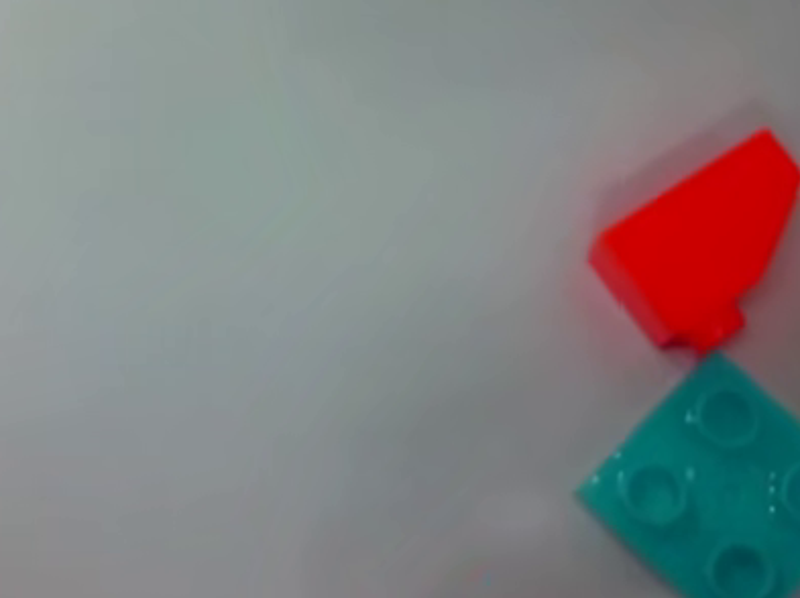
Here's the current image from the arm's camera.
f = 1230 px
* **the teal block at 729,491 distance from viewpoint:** 0.182 m
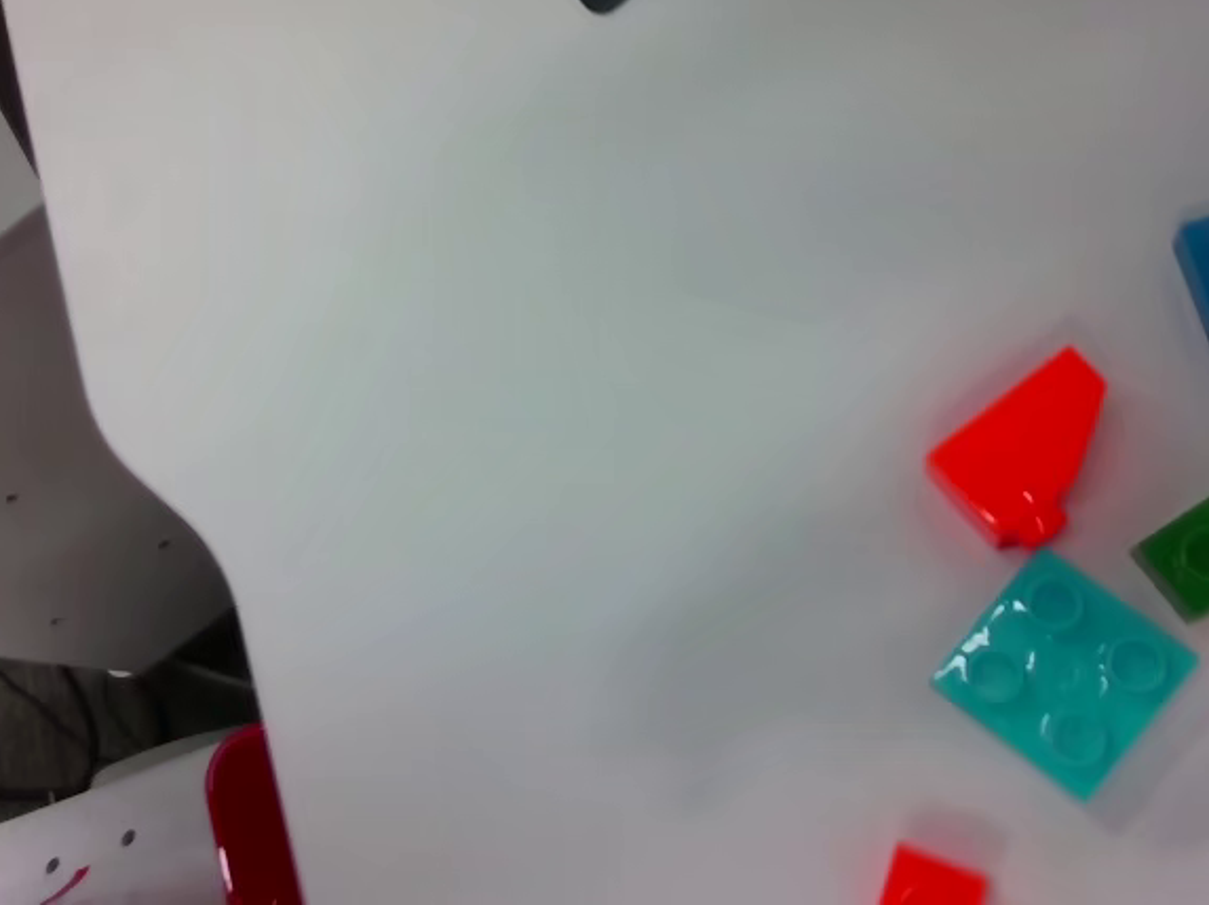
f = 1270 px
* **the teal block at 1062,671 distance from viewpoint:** 0.212 m
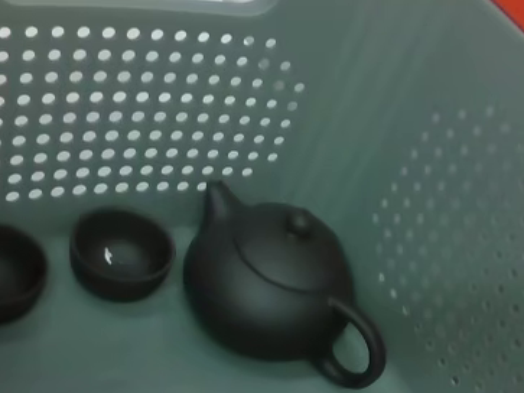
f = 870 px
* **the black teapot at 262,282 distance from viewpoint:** 0.384 m
